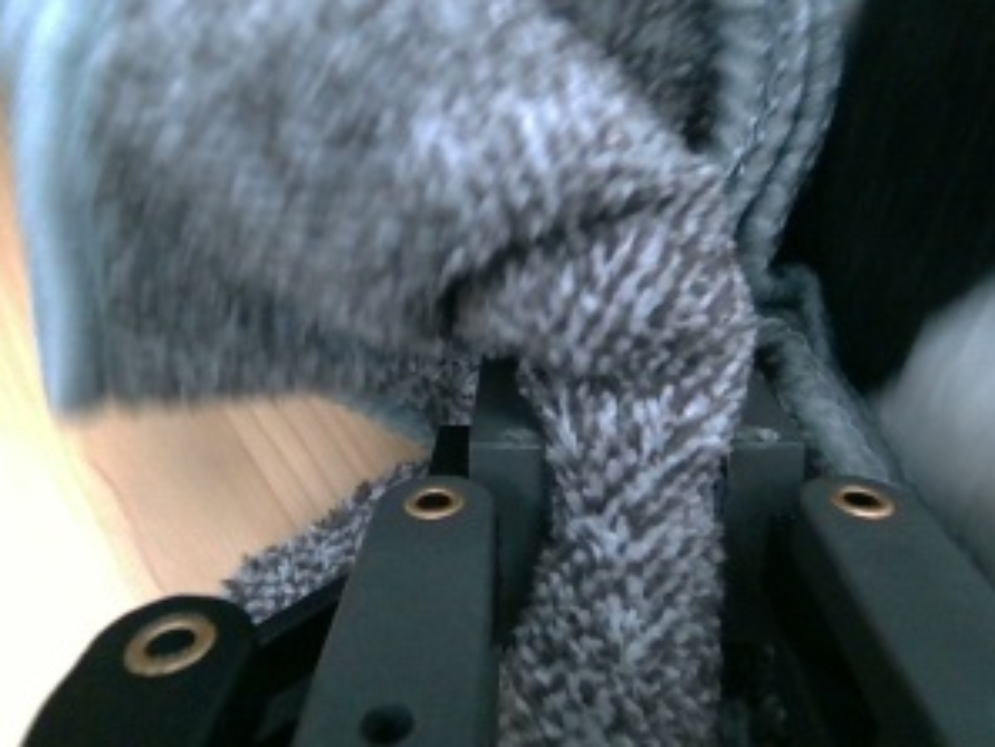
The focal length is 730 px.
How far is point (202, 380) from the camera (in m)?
0.09
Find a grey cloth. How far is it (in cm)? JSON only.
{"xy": [396, 159], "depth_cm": 7.7}
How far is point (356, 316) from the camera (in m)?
0.09
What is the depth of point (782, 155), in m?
0.10
